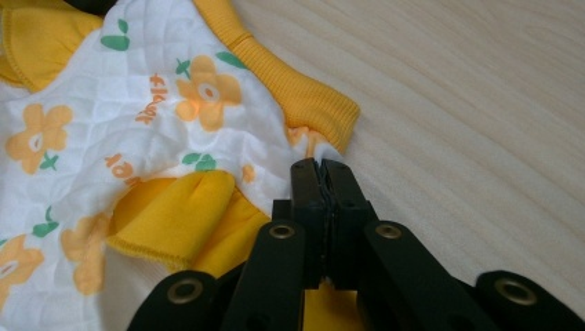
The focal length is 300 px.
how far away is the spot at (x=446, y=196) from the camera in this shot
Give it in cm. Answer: 12.0
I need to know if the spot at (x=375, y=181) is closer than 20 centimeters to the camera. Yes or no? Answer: Yes
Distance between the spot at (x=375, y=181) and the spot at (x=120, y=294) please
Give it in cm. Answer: 9.8
